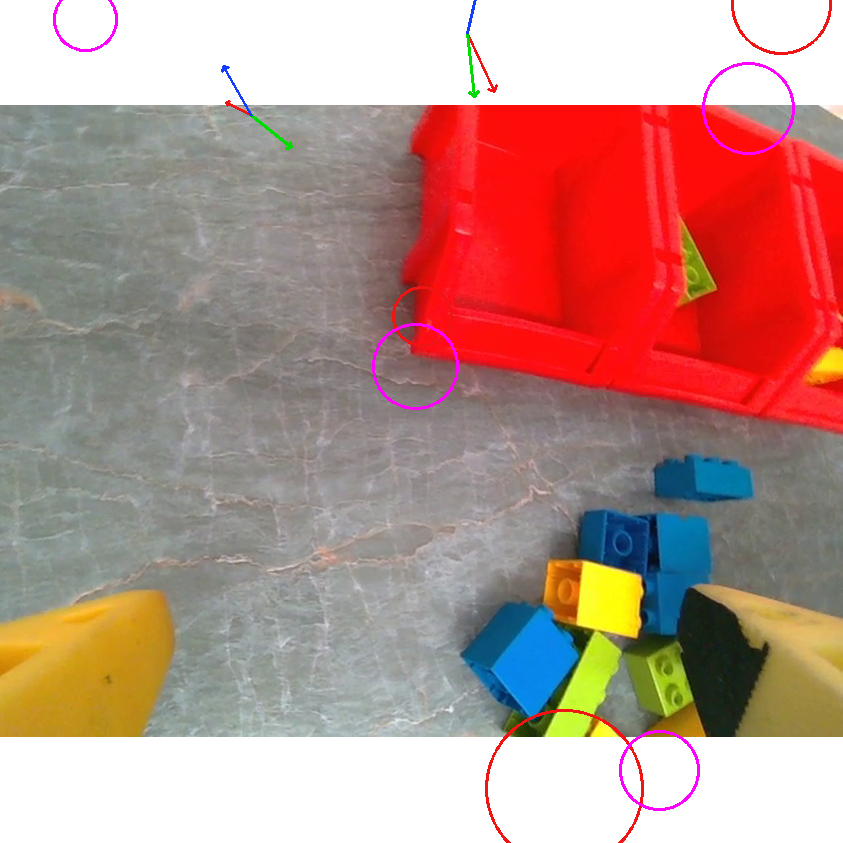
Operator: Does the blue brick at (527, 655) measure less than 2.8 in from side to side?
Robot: Yep
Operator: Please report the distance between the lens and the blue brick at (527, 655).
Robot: 9 in
